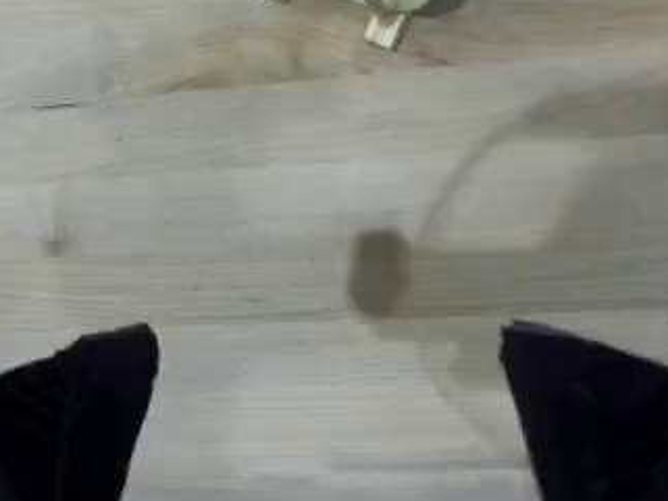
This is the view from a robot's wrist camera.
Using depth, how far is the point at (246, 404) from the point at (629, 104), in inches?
about 10.7 in
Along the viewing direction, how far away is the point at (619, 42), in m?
about 0.402 m
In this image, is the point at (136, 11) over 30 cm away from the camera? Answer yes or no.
yes
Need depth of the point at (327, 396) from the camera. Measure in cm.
about 44.2 cm
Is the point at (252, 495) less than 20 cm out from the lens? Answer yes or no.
no
